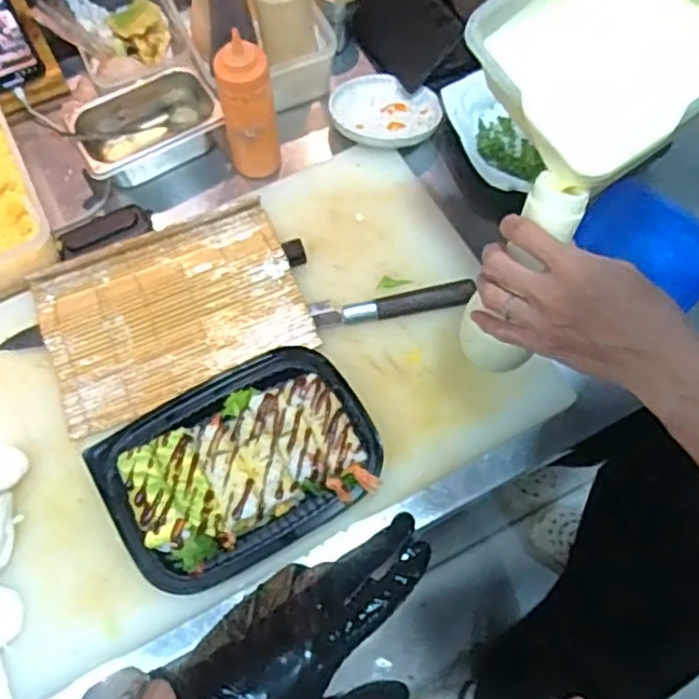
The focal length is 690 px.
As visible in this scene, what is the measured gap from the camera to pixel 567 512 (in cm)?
139.1

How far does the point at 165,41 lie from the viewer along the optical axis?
0.84 meters

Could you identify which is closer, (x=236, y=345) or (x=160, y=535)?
(x=160, y=535)

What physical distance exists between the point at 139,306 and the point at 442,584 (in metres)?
0.95

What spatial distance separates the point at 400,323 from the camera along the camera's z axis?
743 millimetres

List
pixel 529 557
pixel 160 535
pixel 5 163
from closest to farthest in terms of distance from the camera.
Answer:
pixel 160 535 < pixel 5 163 < pixel 529 557

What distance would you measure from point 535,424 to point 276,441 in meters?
0.26

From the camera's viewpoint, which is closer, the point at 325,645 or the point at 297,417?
the point at 325,645

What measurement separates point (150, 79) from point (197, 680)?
671mm

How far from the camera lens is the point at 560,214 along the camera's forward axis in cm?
50.0

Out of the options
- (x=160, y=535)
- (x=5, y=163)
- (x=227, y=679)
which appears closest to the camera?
(x=227, y=679)

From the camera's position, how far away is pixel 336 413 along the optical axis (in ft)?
2.14

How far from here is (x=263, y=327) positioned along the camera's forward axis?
0.72 m

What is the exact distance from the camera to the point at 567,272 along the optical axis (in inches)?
18.34

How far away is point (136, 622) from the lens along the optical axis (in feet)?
2.04

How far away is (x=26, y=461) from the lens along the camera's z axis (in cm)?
65.8

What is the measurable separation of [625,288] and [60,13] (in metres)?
0.72

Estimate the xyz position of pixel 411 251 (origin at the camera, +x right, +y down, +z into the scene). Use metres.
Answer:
(0.069, -0.109, 0.774)

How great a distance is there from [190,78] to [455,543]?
1.01 m

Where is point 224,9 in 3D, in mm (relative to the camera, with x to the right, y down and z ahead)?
(-135, -367, 753)

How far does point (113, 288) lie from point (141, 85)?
0.24 metres

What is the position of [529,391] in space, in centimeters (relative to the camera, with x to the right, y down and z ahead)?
(18.2, 4.2, 70.2)
